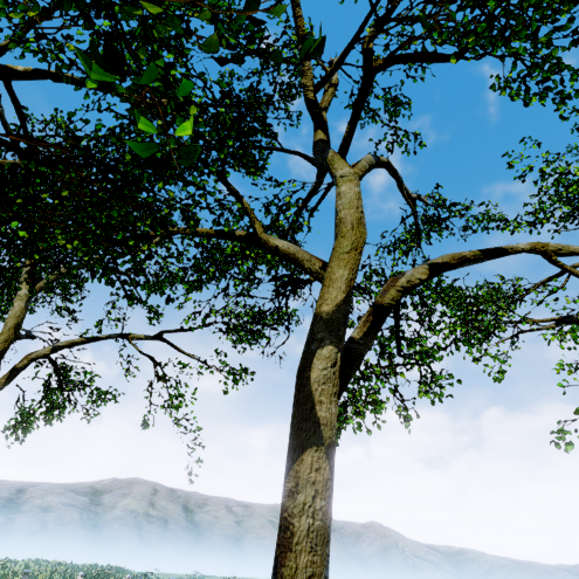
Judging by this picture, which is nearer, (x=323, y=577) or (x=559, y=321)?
(x=323, y=577)

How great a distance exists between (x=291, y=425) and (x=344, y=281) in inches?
109

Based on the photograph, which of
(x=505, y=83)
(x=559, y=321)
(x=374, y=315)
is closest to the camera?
(x=374, y=315)

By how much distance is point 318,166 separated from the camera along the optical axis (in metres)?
14.2

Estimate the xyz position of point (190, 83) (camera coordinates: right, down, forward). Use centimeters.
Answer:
(-44, -91, 164)

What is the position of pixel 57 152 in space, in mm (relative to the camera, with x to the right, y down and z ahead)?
(-11573, -6869, 18618)

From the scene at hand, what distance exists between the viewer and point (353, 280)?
7280mm

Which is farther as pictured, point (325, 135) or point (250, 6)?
point (325, 135)

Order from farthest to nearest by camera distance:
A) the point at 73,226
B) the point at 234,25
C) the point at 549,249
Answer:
the point at 73,226 > the point at 549,249 > the point at 234,25

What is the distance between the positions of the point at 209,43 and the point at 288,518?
558cm

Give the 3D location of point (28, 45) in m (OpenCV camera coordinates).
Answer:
(-5.63, -5.29, 7.99)

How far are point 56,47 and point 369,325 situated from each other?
9.33 metres

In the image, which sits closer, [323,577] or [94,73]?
[94,73]

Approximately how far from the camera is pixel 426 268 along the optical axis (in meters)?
8.02

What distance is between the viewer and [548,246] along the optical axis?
29.5ft

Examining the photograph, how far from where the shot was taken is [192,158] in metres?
1.68

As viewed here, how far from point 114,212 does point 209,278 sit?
3.94 m

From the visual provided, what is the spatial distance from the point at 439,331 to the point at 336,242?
11095 mm

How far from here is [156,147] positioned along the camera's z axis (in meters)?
1.95

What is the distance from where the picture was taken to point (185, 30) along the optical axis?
14.7 ft

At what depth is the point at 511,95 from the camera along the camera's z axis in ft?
32.4

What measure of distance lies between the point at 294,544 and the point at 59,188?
7626mm

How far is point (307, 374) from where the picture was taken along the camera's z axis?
6147mm
